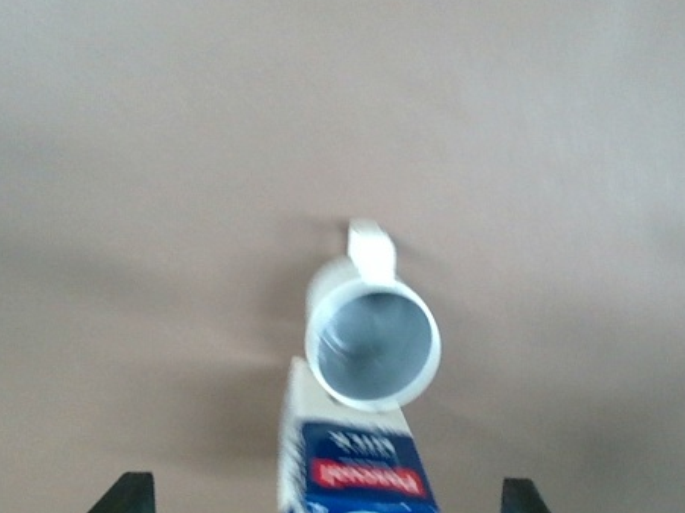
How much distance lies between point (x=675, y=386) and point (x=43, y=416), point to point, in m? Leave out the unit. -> 0.523
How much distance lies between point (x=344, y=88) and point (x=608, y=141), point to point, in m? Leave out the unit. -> 0.207
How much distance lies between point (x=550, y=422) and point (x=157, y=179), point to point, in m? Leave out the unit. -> 0.373
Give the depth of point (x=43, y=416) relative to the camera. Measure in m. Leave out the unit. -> 0.454
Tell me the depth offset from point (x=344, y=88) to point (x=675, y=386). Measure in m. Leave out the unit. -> 0.068
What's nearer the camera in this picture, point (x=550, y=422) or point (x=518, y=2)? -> point (x=518, y=2)
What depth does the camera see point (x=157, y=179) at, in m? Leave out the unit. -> 0.428
